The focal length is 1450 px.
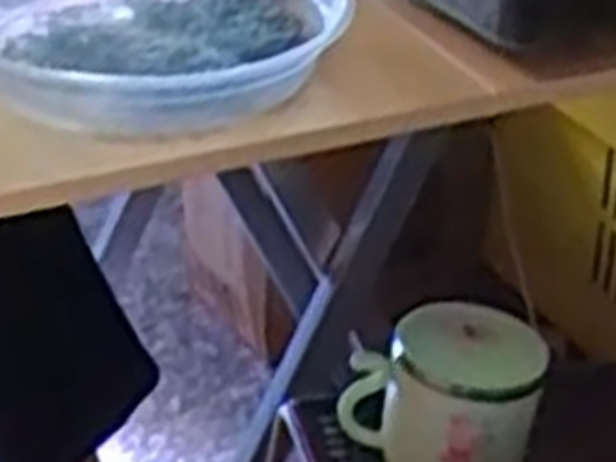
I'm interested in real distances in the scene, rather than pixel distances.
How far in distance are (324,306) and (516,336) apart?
8.77 inches

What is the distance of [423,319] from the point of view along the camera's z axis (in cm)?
84.1

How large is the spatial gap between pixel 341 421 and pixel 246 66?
228mm

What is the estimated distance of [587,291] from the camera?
4.788 feet

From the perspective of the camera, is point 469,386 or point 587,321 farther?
point 587,321

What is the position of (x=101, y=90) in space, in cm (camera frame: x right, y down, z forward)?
(-10.4, -7.0, 72.6)

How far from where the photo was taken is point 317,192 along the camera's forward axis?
99.9cm

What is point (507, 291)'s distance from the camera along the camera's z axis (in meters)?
1.561

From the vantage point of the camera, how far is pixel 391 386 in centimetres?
83.5

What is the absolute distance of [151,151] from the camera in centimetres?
71.4

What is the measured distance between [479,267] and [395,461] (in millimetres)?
757

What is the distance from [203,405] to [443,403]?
2.496 feet

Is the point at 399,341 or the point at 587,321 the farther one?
the point at 587,321

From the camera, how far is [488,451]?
2.635 feet

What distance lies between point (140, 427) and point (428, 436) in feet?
2.360

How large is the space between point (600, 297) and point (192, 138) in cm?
81.6

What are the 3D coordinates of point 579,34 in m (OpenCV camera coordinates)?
(0.157, -0.113, 0.831)

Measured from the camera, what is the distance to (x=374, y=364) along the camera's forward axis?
837 millimetres

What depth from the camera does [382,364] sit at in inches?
32.93

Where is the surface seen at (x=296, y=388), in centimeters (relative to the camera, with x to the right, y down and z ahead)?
(-0.8, 10.9, 102.1)
